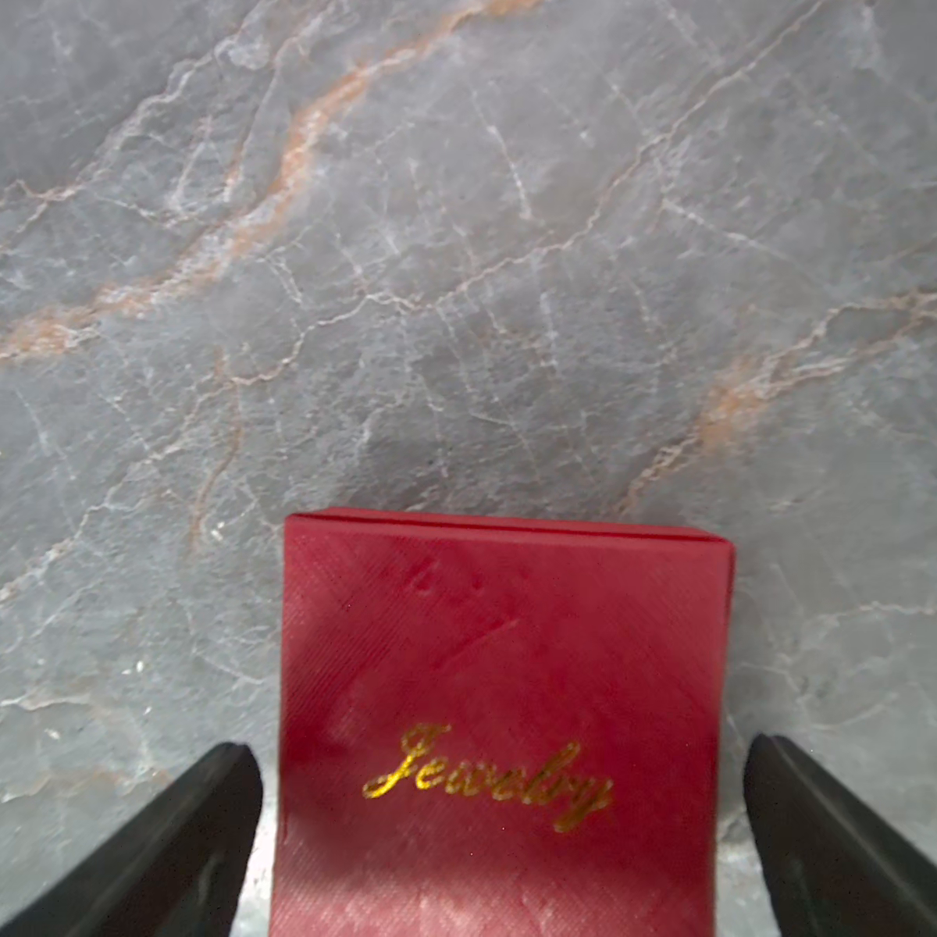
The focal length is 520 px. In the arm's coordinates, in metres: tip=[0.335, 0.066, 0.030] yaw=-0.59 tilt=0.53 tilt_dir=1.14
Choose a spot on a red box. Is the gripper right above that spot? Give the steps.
Red box: pixel (504, 658)
Going straight down, the gripper lands at: (505, 765)
Error right in the picture ≈ -0.001 m
Error up in the picture ≈ 0.017 m
Picture right, in the arm's axes = (cos(yaw), sin(yaw)) = (cos(-0.59), sin(-0.59)) = (0.831, -0.556)
Picture up, in the arm's axes = (-sin(yaw), cos(yaw)) = (0.556, 0.831)
Move = error right * picture right + error up * picture up = -0.001 * (0.831, -0.556) + 0.017 * (0.556, 0.831) = (0.009, 0.015) m
New position = tip + move = (0.335, 0.066) + (0.009, 0.015) = (0.344, 0.081) m
Distance to move = sqrt(0.009^2 + 0.015^2) = 0.017 m
Lined up (within 0.02 m)? 0.017 < 0.02, so yes
